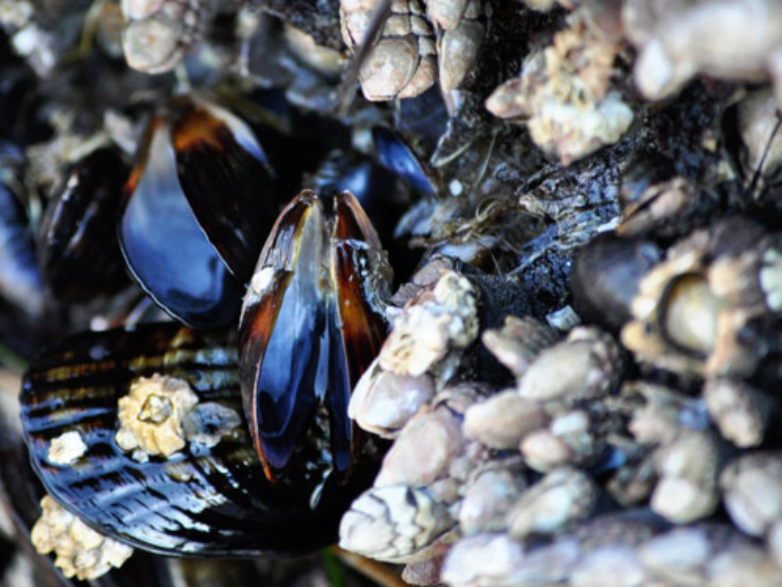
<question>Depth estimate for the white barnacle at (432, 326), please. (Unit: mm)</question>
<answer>Roughly 284 millimetres.</answer>
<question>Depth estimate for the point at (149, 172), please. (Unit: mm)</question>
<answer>Roughly 364 millimetres.</answer>
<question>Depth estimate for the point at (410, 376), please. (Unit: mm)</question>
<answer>Roughly 288 millimetres.</answer>
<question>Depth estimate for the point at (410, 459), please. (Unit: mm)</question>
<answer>Roughly 280 millimetres.</answer>
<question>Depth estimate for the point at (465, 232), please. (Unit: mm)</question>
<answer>Roughly 332 millimetres.</answer>
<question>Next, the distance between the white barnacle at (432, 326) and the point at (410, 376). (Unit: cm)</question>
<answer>1.3 centimetres or so.</answer>
